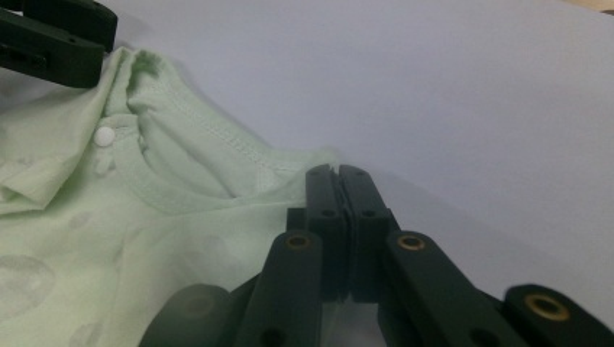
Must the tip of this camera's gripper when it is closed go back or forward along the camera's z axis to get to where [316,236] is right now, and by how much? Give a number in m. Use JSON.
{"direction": "back", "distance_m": 0.043}

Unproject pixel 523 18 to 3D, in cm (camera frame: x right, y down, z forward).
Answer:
(10.1, -7.2, 14.5)

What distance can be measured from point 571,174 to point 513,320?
8.0 centimetres

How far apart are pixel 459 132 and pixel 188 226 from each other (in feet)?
0.335

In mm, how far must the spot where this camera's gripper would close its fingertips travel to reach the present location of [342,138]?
25

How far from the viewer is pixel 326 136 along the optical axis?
0.418ft

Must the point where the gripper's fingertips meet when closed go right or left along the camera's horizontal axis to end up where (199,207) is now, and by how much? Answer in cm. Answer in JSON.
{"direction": "left", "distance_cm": 4.6}

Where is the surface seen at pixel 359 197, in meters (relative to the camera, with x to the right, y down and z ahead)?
(0.014, 0.006, 0.080)

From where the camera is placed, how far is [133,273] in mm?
86

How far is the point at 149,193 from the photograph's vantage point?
0.120 meters

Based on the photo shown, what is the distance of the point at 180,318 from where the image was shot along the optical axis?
0.170 ft

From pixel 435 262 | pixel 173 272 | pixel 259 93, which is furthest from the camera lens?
pixel 259 93

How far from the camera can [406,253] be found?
6.4 cm

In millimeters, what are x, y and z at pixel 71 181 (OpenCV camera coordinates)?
(-94, 3, 125)

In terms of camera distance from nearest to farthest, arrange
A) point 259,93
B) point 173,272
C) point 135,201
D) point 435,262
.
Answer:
point 435,262 → point 173,272 → point 135,201 → point 259,93

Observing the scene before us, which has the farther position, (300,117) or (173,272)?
(300,117)

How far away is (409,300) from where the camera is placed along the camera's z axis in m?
0.056

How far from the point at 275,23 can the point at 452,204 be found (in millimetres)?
128

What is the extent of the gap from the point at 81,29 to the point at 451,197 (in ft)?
0.605

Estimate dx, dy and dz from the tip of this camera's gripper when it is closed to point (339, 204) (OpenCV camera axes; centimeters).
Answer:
(0.0, 0.2, -3.2)

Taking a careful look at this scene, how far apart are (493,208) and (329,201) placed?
0.061 meters

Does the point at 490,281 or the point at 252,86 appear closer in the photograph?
the point at 490,281

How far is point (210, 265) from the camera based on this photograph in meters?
0.085

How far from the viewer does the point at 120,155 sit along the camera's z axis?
5.11 inches

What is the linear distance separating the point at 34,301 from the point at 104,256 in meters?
0.025

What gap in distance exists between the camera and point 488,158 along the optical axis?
11.3 centimetres

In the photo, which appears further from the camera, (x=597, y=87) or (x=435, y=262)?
(x=597, y=87)
